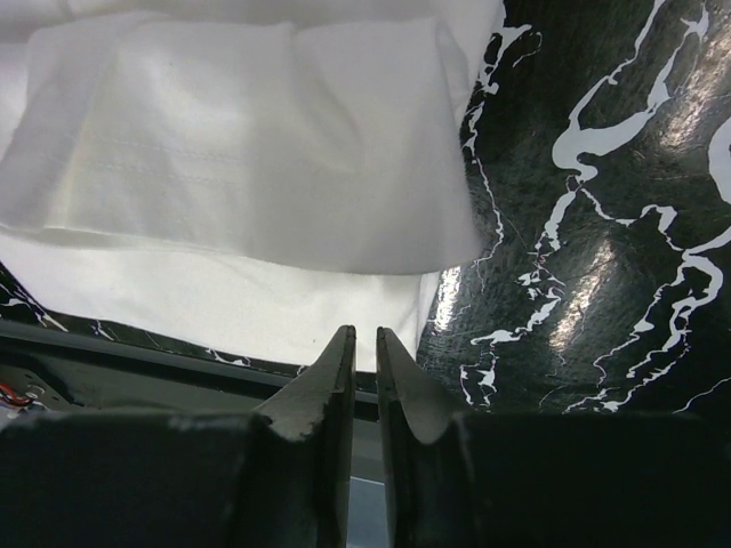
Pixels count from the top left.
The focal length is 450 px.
Query: camera to the white cloth located at x=230, y=126 distance pls
Round it.
Result: 0.10 m
Query: Estimate depth: point x=338, y=458. Round it.
Result: 0.09 m
Query: If I drew a straight line from point x=371, y=117 to the white cloth located at x=230, y=126, how long would it be? Round it.
Result: 0.03 m
Query: Need depth of point x=499, y=270 from the camera. Round it.
Result: 0.17 m
Query: How far does the camera sit from point x=276, y=195? Round it.
Result: 0.10 m
